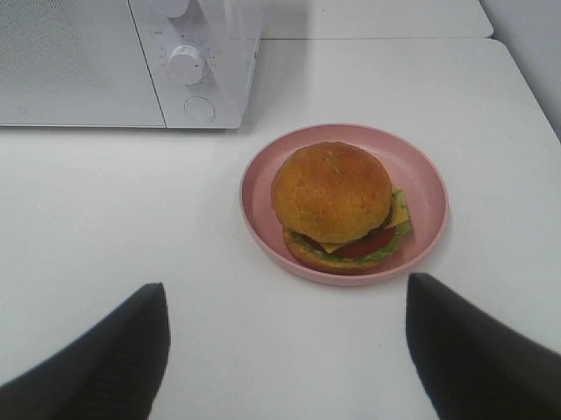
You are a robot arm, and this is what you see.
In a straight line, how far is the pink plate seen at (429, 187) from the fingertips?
approx. 37.0 centimetres
